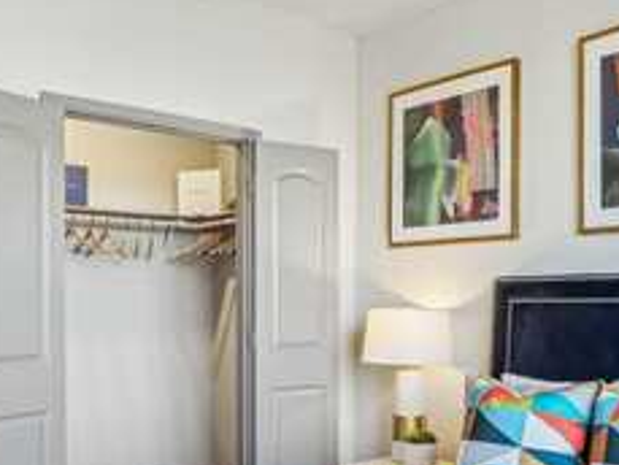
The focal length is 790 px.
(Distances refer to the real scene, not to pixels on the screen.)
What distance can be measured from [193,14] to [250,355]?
162 centimetres

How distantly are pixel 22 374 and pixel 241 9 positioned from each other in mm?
2048

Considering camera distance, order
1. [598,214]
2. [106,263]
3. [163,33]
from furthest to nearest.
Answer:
[106,263]
[163,33]
[598,214]

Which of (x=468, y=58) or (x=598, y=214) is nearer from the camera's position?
(x=598, y=214)

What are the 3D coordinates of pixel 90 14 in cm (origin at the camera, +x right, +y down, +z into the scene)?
(-91, -90, 356)

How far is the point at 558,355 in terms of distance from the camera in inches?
120

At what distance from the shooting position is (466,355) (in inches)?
143

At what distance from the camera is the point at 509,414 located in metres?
2.44

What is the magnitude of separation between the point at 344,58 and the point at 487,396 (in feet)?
7.86

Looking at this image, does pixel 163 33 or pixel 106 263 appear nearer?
pixel 163 33

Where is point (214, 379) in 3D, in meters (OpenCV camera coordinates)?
(-0.65, 1.05, 5.46)

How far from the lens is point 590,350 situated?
292 cm

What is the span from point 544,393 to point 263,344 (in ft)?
5.60

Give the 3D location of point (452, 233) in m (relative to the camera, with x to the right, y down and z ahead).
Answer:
(0.70, 0.02, 3.76)

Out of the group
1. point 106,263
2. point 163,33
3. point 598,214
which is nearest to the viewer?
point 598,214

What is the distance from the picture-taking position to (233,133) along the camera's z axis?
155 inches

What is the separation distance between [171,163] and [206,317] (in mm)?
1065

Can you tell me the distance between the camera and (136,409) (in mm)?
5103

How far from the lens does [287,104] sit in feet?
13.6

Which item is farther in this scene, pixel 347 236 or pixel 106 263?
pixel 106 263

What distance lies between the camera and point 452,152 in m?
3.82

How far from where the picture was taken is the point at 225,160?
558 cm

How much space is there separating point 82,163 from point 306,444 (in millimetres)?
2376
